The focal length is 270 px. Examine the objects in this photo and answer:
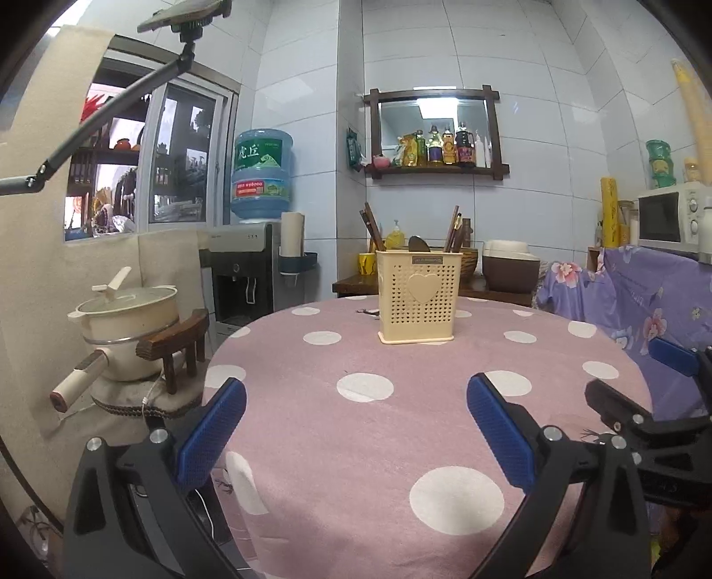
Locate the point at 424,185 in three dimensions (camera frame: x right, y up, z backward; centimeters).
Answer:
(36.2, 61.6, -135.3)

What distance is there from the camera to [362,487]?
0.170m

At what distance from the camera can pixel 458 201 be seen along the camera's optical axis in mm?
1310

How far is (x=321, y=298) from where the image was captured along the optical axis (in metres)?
1.232

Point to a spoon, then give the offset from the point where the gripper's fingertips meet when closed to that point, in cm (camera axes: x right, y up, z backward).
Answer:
[417, 244], offset (10.8, 13.5, -34.7)

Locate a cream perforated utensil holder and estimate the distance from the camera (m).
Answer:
(418, 296), 0.446 m

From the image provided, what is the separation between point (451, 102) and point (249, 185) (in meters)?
1.188

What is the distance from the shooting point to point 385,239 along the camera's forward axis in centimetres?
148.4

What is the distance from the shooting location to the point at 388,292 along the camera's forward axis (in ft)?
1.450

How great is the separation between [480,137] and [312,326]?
1307mm

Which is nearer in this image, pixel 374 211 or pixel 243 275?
pixel 243 275

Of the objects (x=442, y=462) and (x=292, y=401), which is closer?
(x=442, y=462)

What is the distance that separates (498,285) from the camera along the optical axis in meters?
0.905

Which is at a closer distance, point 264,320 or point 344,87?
point 264,320

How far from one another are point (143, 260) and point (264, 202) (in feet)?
1.733

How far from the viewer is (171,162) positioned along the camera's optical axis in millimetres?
890

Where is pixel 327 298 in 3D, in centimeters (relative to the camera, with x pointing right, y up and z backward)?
(-13.2, 0.7, -122.2)

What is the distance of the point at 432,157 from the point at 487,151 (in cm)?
30.0

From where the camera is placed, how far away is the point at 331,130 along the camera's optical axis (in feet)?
3.442

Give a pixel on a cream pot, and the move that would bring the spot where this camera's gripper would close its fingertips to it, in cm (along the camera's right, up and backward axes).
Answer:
(127, 319), offset (-46.6, -0.4, -27.6)

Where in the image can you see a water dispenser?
[249, 272]
